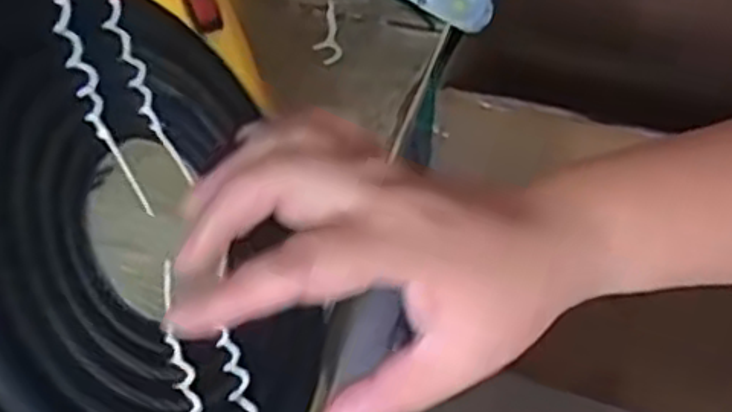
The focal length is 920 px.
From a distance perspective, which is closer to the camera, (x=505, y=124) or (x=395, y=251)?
(x=395, y=251)

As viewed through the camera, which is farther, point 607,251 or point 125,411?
point 607,251

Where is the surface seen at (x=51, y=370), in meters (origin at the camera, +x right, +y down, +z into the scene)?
(-0.087, 0.045, 0.248)

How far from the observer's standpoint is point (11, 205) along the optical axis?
24.8cm

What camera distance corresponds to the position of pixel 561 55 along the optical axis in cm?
121.3

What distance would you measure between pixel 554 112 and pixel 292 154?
2.193 feet

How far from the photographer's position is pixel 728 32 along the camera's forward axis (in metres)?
1.14

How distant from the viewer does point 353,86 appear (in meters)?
0.56

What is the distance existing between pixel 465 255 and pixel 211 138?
0.11m

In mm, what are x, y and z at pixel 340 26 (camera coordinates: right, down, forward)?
(-17, -119, 610)

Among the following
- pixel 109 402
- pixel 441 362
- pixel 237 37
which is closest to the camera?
pixel 109 402

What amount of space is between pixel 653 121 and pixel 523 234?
41.33 inches

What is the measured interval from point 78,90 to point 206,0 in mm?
177

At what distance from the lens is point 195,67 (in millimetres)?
347

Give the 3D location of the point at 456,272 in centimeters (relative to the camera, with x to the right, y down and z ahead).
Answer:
(2.8, 2.1, 28.9)

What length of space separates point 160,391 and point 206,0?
0.770ft

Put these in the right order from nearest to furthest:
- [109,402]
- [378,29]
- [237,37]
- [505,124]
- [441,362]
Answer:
1. [109,402]
2. [441,362]
3. [237,37]
4. [378,29]
5. [505,124]

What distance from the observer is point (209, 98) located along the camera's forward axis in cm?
34.5

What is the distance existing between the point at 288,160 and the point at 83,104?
6.8cm

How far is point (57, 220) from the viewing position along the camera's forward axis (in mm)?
265

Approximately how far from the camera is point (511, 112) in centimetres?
94.2

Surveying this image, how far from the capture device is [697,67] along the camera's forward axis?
118.3cm
